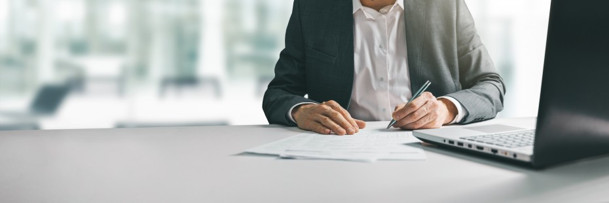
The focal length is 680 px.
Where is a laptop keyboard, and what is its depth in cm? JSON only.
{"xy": [506, 139], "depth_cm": 127.7}
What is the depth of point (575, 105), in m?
1.090
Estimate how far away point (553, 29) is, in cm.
104.5
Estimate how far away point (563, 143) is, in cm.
110.7
